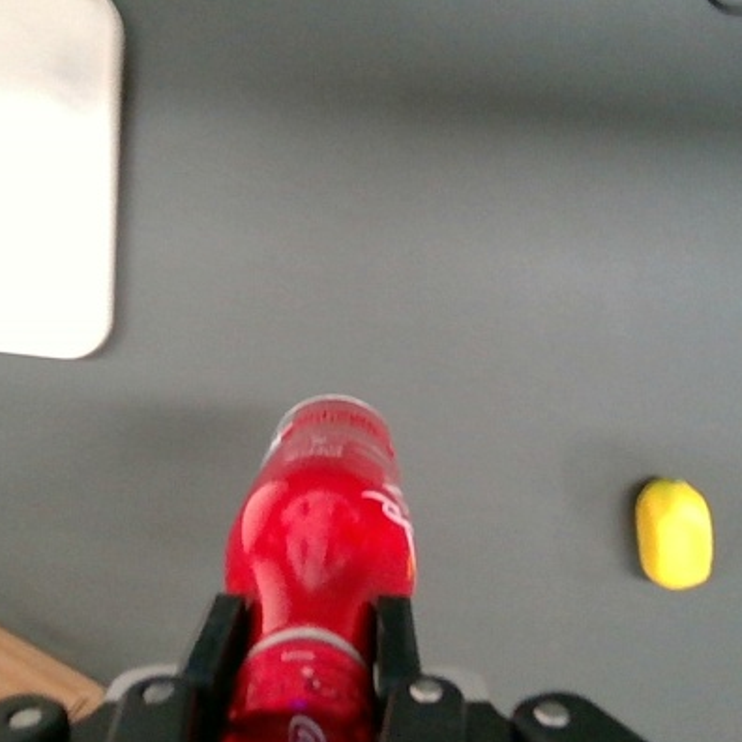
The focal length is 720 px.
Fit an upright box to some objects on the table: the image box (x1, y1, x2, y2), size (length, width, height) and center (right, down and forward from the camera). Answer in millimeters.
1. yellow object: [635, 478, 714, 590], [76, 45, 36], [219, 116, 532] mm

